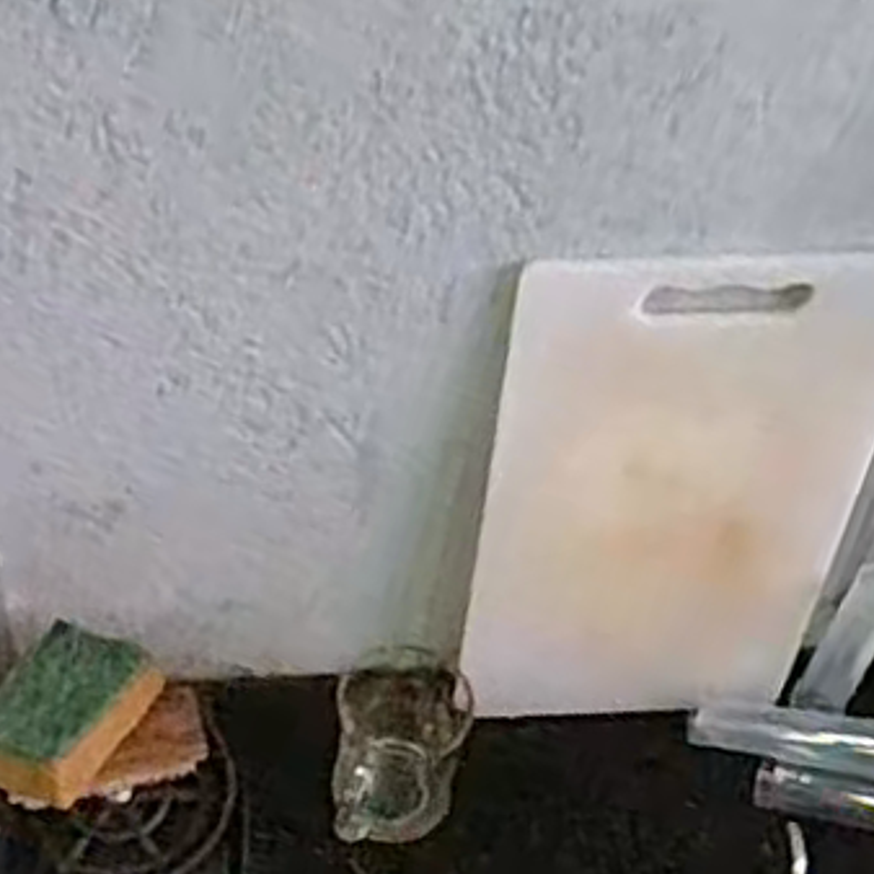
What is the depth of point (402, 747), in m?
0.759
